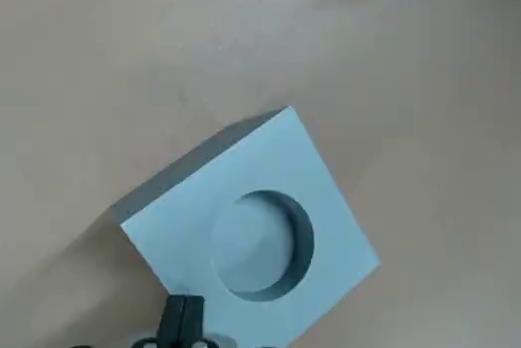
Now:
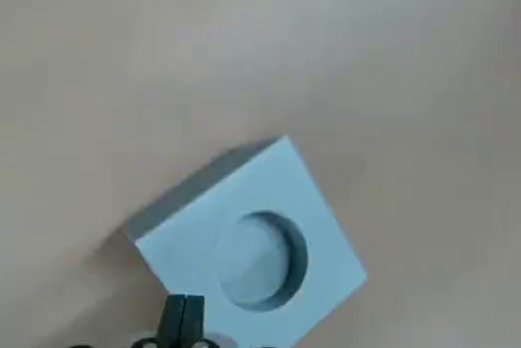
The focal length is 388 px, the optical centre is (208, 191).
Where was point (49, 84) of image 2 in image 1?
[28, 53]
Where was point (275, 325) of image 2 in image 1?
[278, 317]
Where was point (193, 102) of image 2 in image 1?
[187, 74]
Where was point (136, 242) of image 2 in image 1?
[122, 225]
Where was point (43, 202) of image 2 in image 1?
[23, 184]
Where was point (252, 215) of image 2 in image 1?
[252, 195]
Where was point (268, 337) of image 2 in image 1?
[269, 332]
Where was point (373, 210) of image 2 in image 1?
[381, 194]
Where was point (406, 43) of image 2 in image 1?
[418, 13]
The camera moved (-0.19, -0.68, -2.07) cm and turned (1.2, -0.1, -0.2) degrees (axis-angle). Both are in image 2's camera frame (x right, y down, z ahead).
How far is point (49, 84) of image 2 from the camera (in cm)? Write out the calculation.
Match in image 1: (28, 53)
Lens distortion: small
Without the rotation = (28, 53) rotated by (-1.2, 0.1, 0.2) degrees = (31, 62)
Disparity in y = 62 - 84 = -22 px
Pixels from centre = 62 - 191 = -129 px
Depth = (focal length * move down - pixels from centre * move ahead) / disparity = (388 * (-0.68) - (-129) * (-2.07)) / (-22) = (-263.84 - 267.03) / (-22) = -530.87 / (-22) = 24.1 cm
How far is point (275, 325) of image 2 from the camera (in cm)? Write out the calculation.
Match in image 1: (278, 317)
Lens distortion: small
Without the rotation = (278, 317) rotated by (-1.2, 0.1, 0.2) degrees = (279, 326)
Disparity in x = 279 - 275 = 4 px, too small to triangulate
Depth ~ 19.3 cm
